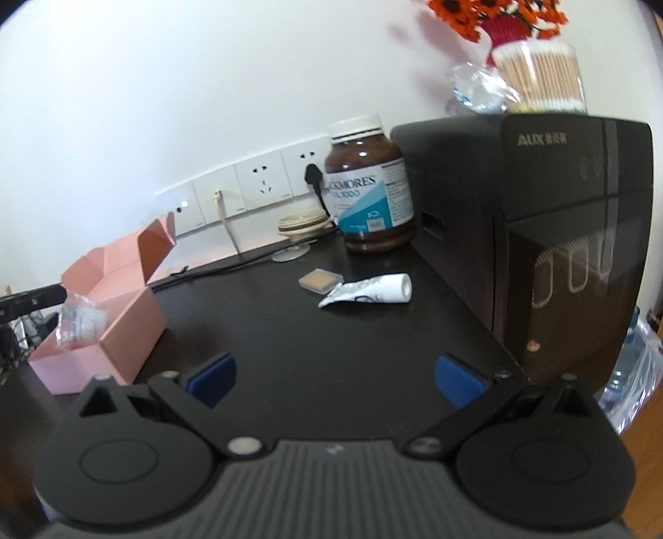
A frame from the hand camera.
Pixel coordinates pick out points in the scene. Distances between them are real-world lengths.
What's the length of the vector from the spot at pixel 505,106 to the spot at pixel 349,317?
21.9 cm
How far does the camera sit from the spot at pixel 393,246?
36.1 cm
what depth is the spot at pixel 572,261 at
27.4 cm
Which is more close to camera, the spot at pixel 222,208 or the spot at pixel 349,317?
the spot at pixel 349,317
Could you check if the spot at pixel 299,62 is closer to the camera than 30 cm? (yes/no)
no
Please tell me the depth of the spot at pixel 238,194 as seen from the camera.
50.5 cm
